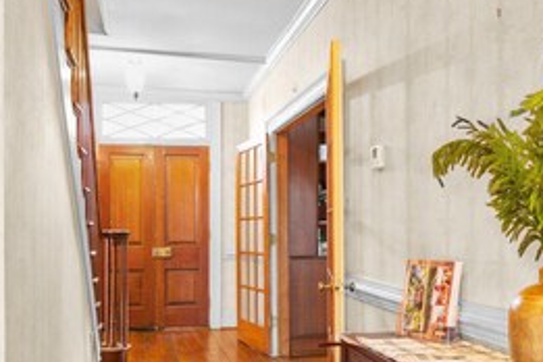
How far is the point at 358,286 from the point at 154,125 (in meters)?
4.49

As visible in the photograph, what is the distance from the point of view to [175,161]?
696 cm

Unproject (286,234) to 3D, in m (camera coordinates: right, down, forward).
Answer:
(0.13, 0.48, 5.36)

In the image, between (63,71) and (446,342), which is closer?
(446,342)

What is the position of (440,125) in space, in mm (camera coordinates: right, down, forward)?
(650, -202, 2417)

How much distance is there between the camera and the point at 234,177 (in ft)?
23.1

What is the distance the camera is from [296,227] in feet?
18.0

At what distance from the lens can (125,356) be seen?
491 centimetres

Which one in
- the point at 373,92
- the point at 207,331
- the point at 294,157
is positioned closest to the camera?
the point at 373,92

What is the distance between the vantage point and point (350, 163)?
11.2 feet

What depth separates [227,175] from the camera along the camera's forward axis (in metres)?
7.07

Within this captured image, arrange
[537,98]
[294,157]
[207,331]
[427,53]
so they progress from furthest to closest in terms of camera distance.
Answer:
[207,331] > [294,157] > [427,53] > [537,98]

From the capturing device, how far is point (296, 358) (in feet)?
17.0

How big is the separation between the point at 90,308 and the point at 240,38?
2.46 m

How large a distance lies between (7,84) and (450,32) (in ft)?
5.09

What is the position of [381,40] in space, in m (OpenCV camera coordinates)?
(0.52, -0.65, 3.03)

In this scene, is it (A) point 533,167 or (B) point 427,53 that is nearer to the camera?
(A) point 533,167

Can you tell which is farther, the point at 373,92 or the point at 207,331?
the point at 207,331

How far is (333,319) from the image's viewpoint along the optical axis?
281cm

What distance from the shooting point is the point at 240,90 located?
6879mm

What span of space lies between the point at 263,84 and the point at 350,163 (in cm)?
281

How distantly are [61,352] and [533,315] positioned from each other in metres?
2.09

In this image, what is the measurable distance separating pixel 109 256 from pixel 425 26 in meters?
3.52
